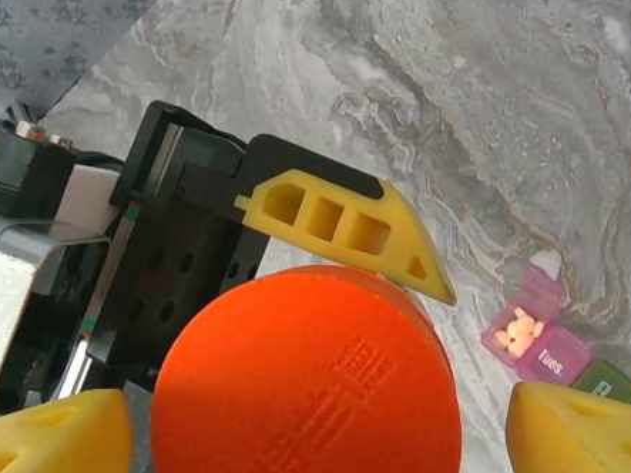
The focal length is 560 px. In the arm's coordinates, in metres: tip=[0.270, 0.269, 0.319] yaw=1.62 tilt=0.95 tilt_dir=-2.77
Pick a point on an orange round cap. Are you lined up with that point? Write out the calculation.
Orange round cap: pixel (305, 408)
Where the gripper would land, going straight down: (318, 412)
Offset right in the picture ≈ 0.002 m
Offset up in the picture ≈ 0.000 m
Picture right, in the arm's axes = (cos(yaw), sin(yaw)) = (cos(1.62), sin(1.62)) = (-0.049, 0.999)
Picture up, in the arm's axes = (-sin(yaw), cos(yaw)) = (-0.999, -0.049)
Move = offset right × picture right + offset up × picture up = 0.002 × (-0.049, 0.999) + 0.000 × (-0.999, -0.049) = (0.000, 0.002) m
Goal = tip + move = (0.270, 0.269) + (0.000, 0.002) = (0.270, 0.271) m
Distance to move = √(0.000² + 0.002²) = 0.002 m
Lined up (within 0.02 m)? 0.002 < 0.02, so yes
